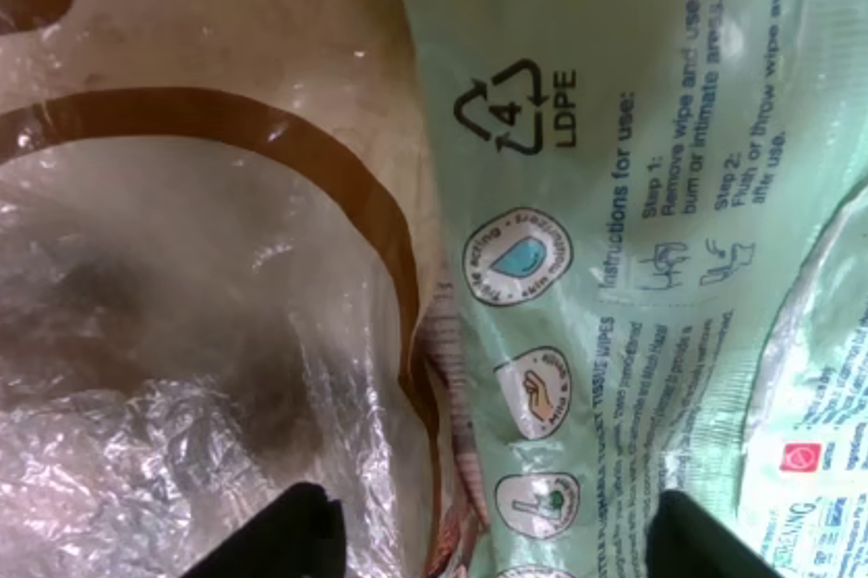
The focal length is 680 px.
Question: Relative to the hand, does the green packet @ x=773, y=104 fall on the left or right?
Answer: Pretty sure it's right.

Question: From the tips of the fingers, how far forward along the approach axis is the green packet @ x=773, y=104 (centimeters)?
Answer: Estimated 0.7 cm.

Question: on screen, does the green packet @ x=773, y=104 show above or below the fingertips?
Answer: The green packet @ x=773, y=104 appears above the fingertips in the camera image.

